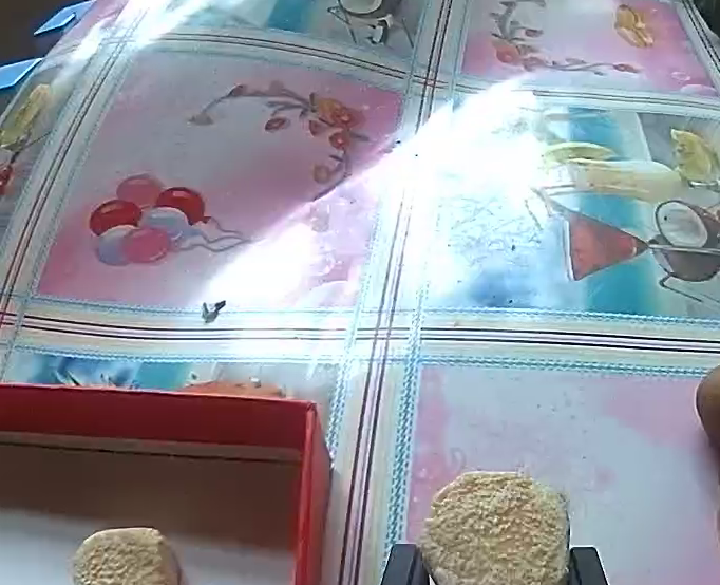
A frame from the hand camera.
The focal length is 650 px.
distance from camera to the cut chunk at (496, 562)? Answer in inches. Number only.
3.7
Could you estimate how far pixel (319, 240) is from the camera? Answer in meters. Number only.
0.235
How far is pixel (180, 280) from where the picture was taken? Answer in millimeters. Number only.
230
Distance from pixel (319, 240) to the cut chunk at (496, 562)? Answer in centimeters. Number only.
15.7
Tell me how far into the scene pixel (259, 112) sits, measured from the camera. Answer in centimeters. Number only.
26.7
